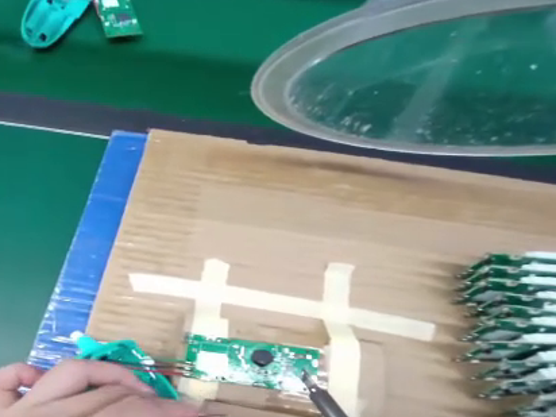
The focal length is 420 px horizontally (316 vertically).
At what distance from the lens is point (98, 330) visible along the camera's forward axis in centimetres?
21.3

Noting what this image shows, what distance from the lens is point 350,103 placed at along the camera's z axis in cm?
27.8

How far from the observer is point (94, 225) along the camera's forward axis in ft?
0.866

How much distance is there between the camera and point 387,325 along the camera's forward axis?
10.63 inches

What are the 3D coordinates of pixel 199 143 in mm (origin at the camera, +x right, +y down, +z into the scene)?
(-54, -60, 320)

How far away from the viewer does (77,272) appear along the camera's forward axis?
239 millimetres

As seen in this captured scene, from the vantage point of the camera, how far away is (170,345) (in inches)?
8.68

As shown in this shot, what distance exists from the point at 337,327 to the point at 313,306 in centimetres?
2.0

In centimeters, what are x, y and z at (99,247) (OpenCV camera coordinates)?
(-10.9, 2.8, 25.6)

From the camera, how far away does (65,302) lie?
0.731 ft

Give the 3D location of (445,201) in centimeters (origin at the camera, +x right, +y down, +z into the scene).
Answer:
(10.0, -0.1, 33.8)

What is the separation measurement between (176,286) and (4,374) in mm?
125

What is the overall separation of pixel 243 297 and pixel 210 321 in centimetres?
3.2

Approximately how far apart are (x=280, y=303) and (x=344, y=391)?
71 mm

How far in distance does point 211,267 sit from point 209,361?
0.264ft

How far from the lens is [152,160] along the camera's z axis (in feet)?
0.983

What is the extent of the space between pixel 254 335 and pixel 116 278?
9.1 centimetres

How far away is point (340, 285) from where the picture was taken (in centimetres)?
28.0
